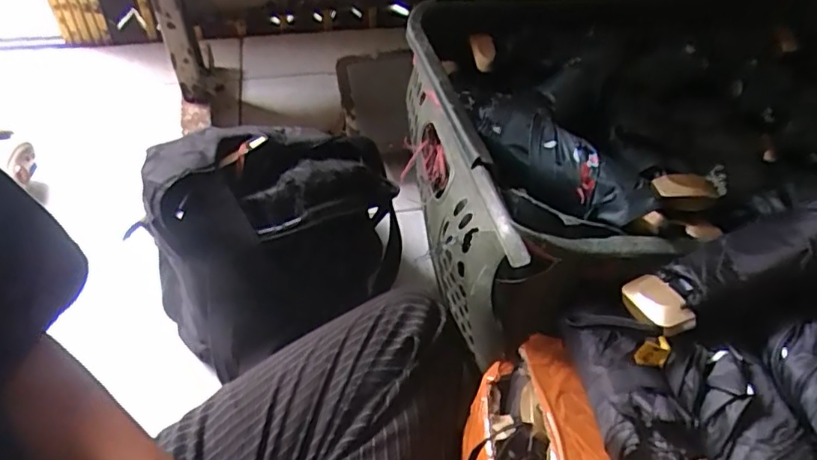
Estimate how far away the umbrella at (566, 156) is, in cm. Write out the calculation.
Edge pixels: (460, 91), (632, 222)
Physical size ≈ 16.9 cm
Size in pixels = √((632 - 460)² + (222 - 91)²) = 216 px
Focal length ≈ 590 px
Depth = focal length × physical size / size in pixels = 590 × 16.9 / 216 = 46.2 cm
